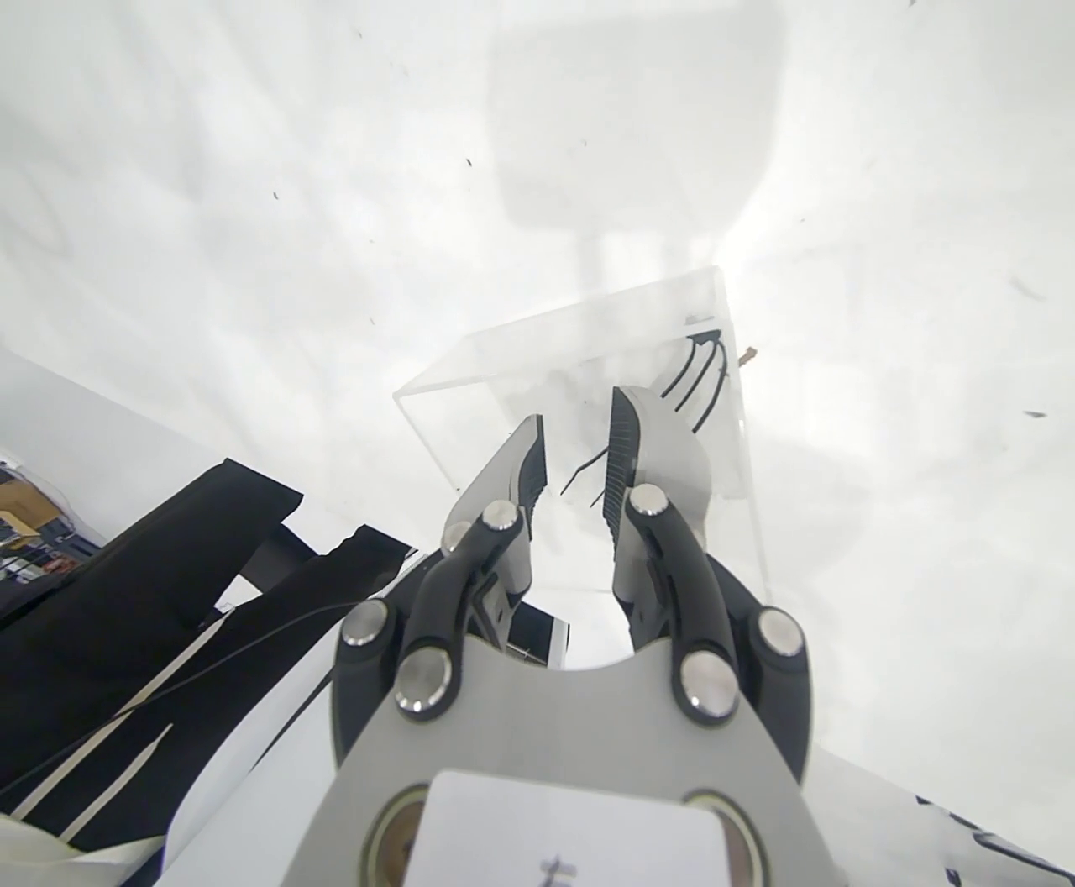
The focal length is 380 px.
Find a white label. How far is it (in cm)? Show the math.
Pixel: (573, 840)
Edges: (418, 829), (723, 829)
Span in the image = 723 - 418 = 305 px
Physical span ~ 3.7 cm
Depth = focal length * physical span / span in the image = 380 * 3.7 / 305 = 4.6 cm
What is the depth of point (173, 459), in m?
1.835
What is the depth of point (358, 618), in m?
0.069
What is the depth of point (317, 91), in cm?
10.6
